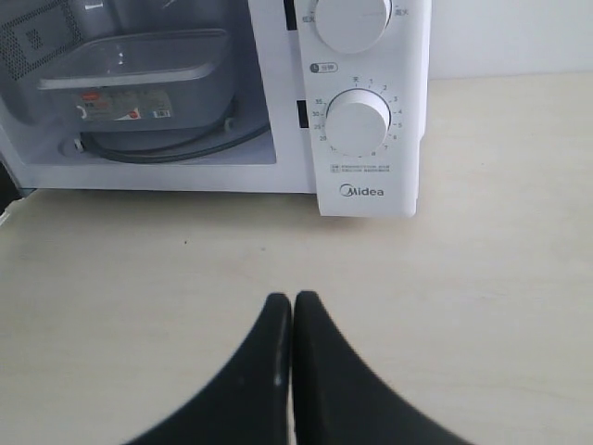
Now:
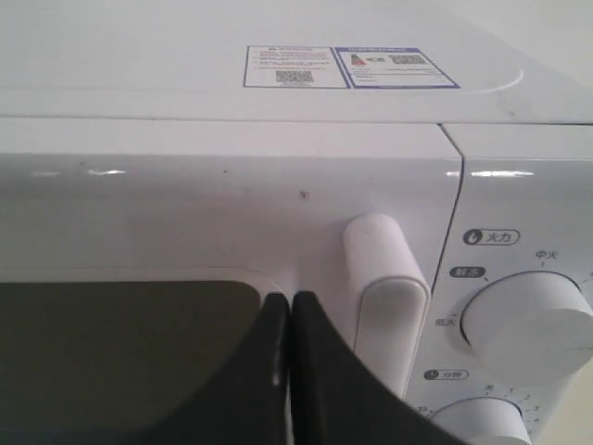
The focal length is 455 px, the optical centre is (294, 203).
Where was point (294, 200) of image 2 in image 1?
out of view
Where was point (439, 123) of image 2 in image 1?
out of view
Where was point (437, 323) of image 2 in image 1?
[303, 20]
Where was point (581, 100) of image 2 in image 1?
out of view
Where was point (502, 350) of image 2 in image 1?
[329, 23]
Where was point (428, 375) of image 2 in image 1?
[312, 68]
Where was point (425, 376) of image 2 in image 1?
[311, 70]
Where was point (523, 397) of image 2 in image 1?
[382, 88]
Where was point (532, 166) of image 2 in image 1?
out of view
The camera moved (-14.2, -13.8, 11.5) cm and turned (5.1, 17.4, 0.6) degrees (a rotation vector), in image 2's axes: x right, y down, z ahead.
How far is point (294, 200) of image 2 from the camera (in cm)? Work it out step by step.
In image 1: out of view, so can't triangulate
Depth by eye ≈ 14.6 cm
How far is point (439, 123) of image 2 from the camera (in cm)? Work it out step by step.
In image 1: out of view, so can't triangulate
Depth by eye ≈ 16.6 cm
